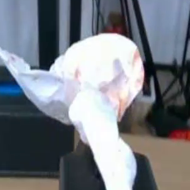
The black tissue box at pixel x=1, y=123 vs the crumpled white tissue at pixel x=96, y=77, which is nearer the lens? Comparing the black tissue box at pixel x=1, y=123 and the crumpled white tissue at pixel x=96, y=77, the smaller distance from the camera belongs to the crumpled white tissue.
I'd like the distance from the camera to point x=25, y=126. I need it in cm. Point x=25, y=126 has a depth from the camera of 43.6 cm.
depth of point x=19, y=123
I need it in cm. The range from the camera to point x=19, y=123 is 43.3 cm.
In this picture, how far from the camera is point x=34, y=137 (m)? Point x=34, y=137 lies at roughly 0.444 m from the camera.
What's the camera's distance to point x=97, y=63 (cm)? Measured from the camera, point x=97, y=63 is 13.7 cm away.
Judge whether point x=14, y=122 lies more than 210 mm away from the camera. Yes.
